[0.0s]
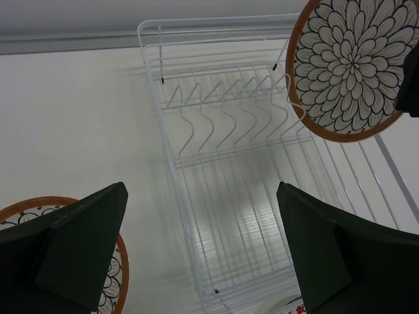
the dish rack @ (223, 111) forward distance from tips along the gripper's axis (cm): 27.7
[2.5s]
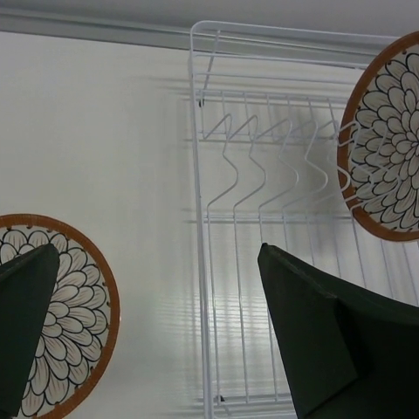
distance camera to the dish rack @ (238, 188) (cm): 43.3
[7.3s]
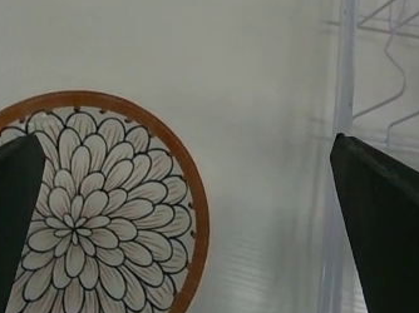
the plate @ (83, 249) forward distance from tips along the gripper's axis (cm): 6.0
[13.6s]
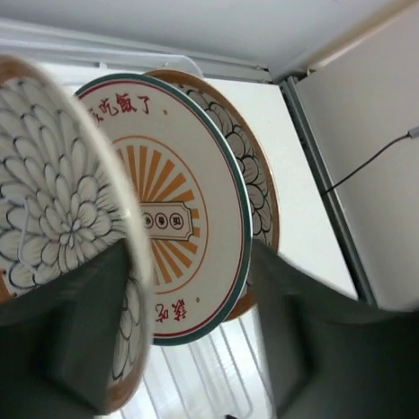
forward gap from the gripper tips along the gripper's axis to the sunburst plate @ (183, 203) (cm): 7.3
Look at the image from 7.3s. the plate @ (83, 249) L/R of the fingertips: left
